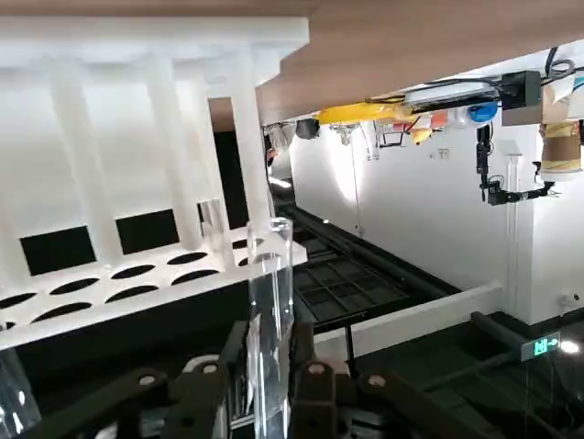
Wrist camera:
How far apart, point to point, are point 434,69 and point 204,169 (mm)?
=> 234 millimeters.
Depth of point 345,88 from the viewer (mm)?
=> 363 millimeters.
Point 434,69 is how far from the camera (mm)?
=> 302 millimeters.
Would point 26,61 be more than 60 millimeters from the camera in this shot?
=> Yes.
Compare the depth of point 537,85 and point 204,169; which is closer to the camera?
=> Point 204,169.
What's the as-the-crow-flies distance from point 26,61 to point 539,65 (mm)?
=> 600 millimeters.
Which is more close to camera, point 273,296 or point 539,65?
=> Point 273,296.
